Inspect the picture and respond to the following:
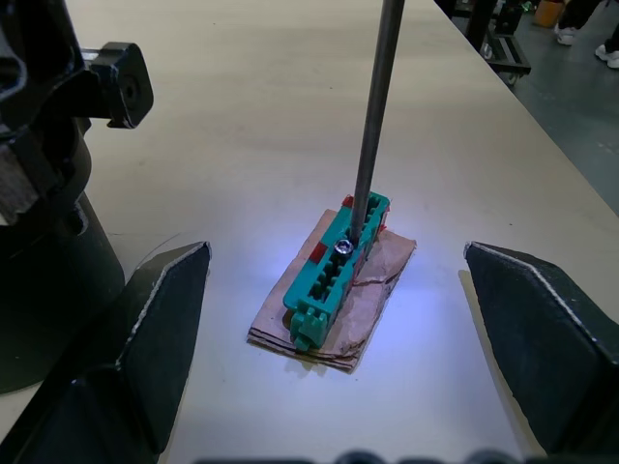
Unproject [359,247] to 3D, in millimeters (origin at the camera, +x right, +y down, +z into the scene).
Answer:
(13, 5, 104)

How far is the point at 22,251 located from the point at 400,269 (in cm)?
8.6

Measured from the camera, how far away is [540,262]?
8.3cm

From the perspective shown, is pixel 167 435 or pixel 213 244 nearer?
pixel 167 435

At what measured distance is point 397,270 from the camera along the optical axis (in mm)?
104

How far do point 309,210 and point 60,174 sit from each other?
2.85 inches

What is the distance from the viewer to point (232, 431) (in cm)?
7.6

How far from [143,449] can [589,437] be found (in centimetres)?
7.3

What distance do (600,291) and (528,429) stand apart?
45 millimetres

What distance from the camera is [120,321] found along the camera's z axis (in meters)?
0.059

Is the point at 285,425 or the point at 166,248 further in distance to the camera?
the point at 166,248

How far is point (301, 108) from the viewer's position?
16.8 centimetres

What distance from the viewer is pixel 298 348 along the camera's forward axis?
89mm

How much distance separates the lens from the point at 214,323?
0.094 metres

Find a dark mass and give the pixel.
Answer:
[44, 164]

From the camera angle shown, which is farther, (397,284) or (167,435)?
(397,284)

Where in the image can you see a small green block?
[336,274]

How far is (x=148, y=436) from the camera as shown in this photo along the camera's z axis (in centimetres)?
6.2

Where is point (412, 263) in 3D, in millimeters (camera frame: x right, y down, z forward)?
(29, 9, 108)
